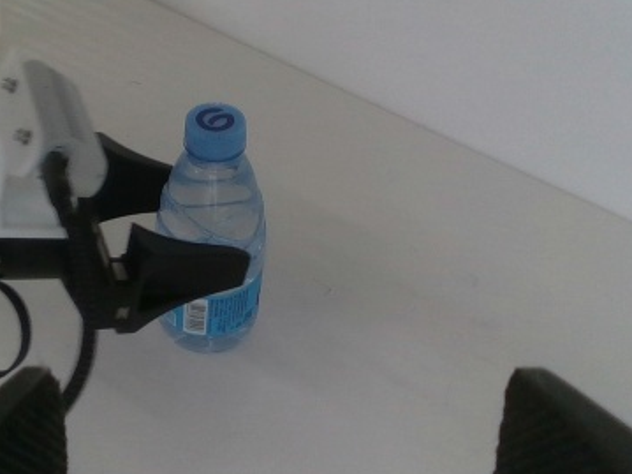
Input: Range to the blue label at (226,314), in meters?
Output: Roughly 0.461 meters from the viewpoint.
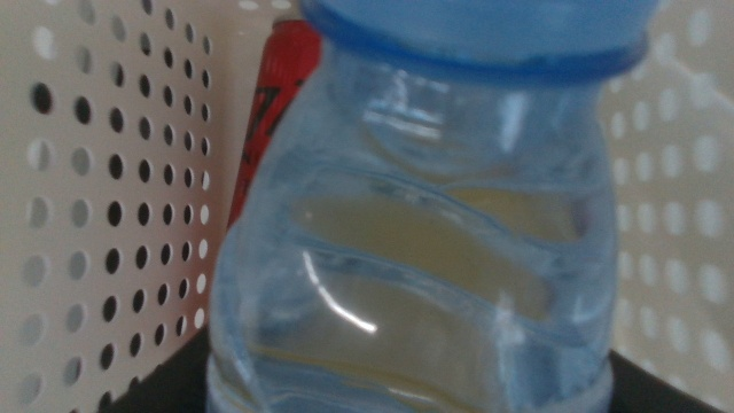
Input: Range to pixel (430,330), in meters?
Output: Roughly 0.134 meters from the viewpoint.
